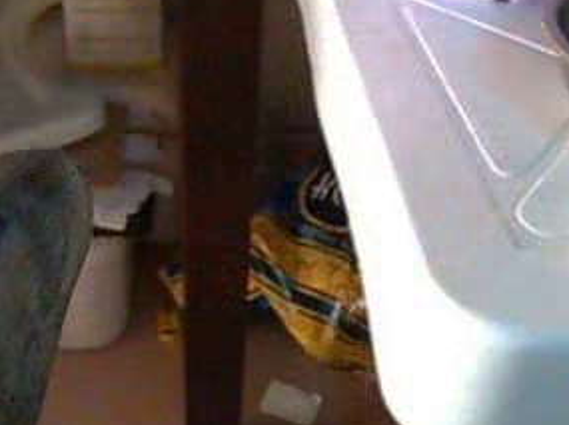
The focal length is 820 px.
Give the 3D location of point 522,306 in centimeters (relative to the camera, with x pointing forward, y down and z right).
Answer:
(18.6, 2.1, 5.4)

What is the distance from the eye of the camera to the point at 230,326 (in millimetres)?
789

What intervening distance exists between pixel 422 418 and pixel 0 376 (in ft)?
0.47

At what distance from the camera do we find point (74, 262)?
3.80 inches

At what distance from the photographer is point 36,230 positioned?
8.2 centimetres

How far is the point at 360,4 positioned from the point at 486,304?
18.3cm

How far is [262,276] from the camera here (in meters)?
0.97

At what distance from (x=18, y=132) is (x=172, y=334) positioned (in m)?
0.33

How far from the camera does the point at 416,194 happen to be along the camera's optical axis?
0.731 ft

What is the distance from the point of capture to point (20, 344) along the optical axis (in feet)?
0.26

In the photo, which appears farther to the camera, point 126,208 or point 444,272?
point 126,208

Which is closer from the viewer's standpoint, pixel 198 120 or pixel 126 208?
pixel 198 120

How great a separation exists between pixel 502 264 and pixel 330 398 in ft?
2.79

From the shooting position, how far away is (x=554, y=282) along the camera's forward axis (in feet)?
0.63

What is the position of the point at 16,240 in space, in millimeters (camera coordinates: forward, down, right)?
(78, 3, -25)

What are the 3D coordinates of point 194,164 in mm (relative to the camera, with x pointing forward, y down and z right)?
(658, -39, -72)

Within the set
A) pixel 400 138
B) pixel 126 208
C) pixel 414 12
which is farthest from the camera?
pixel 126 208

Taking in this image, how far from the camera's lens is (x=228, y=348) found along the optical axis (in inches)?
31.82

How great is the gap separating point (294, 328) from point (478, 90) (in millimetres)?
702

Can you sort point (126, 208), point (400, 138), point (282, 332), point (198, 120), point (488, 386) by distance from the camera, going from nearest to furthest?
1. point (488, 386)
2. point (400, 138)
3. point (198, 120)
4. point (126, 208)
5. point (282, 332)

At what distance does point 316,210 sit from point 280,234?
5.4 cm

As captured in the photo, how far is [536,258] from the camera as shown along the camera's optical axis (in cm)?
20.1

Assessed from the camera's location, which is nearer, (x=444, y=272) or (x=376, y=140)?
(x=444, y=272)
